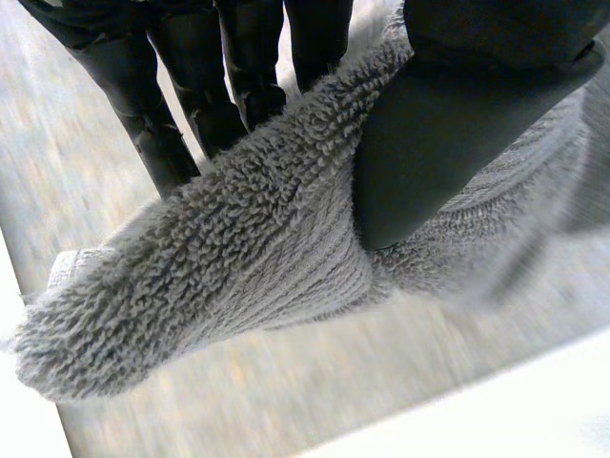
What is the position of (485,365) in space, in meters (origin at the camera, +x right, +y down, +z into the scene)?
(0.278, 0.207, 0.574)

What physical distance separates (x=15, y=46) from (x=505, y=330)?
2.923 ft

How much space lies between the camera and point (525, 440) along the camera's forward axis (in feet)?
1.34

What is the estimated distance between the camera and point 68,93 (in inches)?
22.99

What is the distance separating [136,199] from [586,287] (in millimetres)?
721

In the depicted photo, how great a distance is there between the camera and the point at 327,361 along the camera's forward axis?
0.56 meters

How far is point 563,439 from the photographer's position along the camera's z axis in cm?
38.9

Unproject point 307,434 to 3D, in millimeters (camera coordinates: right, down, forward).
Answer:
(2, 301, 554)

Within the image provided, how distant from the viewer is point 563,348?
575mm

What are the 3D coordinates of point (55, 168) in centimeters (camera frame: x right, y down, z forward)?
(-38.6, -9.8, 57.2)

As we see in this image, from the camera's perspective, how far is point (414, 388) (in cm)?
56.7

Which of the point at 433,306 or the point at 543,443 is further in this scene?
the point at 433,306

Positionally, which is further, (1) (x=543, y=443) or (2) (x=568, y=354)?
(2) (x=568, y=354)

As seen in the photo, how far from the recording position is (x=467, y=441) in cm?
44.3

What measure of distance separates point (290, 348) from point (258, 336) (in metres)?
0.05

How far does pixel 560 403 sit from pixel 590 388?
4.3 centimetres

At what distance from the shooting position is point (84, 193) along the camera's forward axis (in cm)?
57.1

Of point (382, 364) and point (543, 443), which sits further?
point (382, 364)

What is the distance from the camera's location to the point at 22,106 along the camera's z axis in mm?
579

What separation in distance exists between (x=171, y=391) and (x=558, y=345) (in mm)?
597

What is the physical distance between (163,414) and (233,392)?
0.11 metres
